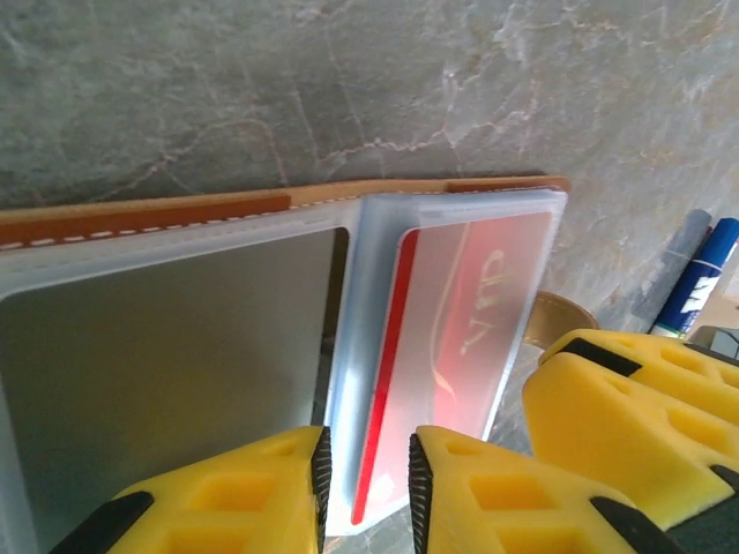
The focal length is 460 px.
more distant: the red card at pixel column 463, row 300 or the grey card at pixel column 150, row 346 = The red card
